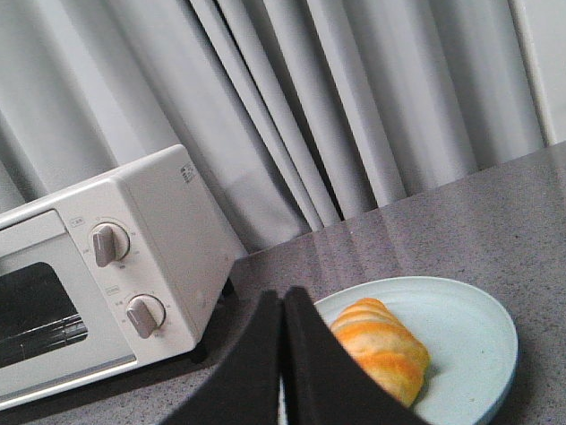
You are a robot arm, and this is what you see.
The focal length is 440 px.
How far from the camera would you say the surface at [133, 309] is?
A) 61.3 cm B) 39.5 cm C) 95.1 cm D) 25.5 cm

B) 39.5 cm

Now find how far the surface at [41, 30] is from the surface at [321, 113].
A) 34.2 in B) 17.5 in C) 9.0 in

B) 17.5 in

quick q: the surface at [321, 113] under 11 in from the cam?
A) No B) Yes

A) No

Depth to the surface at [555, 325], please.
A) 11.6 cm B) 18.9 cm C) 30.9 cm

C) 30.9 cm

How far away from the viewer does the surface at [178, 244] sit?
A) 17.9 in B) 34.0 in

A) 17.9 in

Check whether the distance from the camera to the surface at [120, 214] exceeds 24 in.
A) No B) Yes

A) No

